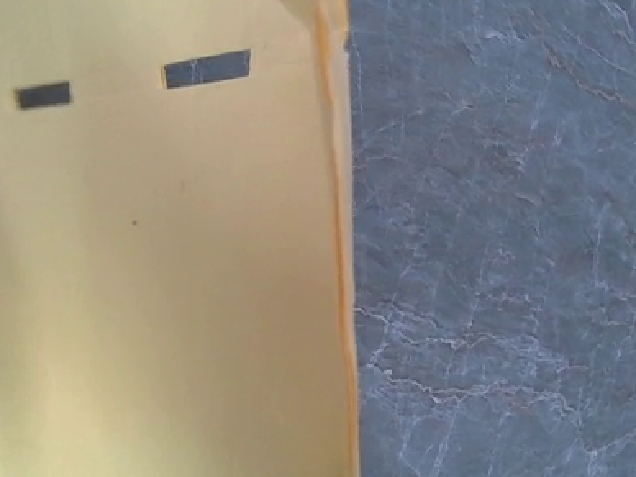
Give me the range from the camera to the spot at pixel (466, 158). In metres, please.
Answer:
0.213 meters.
Give me the range from the camera to the spot at pixel (477, 56). In metres, please.
Answer:
0.213 meters.
Give me the range from the camera to the spot at pixel (264, 336). In metres, please.
Answer:
0.175 meters.
Give me the range from the camera to the spot at pixel (528, 79). In metres, please.
Answer:
0.222 meters.
Give me the range from the camera to the spot at pixel (207, 266). In metres, please.
Answer:
0.170 meters.
Give me the range from the camera to the spot at pixel (405, 320). In metres, please.
Answer:
0.207 meters.
